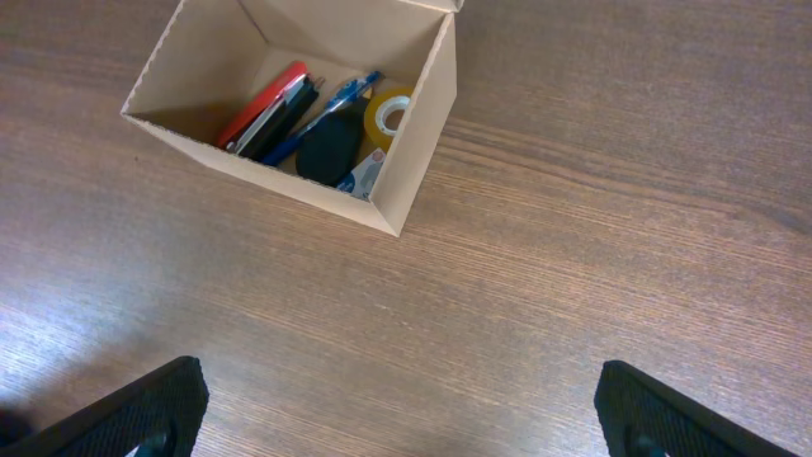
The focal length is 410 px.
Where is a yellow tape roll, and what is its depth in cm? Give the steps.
Location: (390, 102)
Edges: (373, 139), (394, 89)
Apparent size = sqrt((394 - 373)^2 + (139 - 89)^2) = 54 px
Physical size: about 4.7 cm
Depth = focal length * physical size / apparent size = 410 * 4.7 / 54 = 35.7 cm
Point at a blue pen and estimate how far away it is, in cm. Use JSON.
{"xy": [357, 88], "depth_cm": 35.6}
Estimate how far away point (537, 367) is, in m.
0.300
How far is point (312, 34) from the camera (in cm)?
35.0
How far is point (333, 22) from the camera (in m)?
0.319
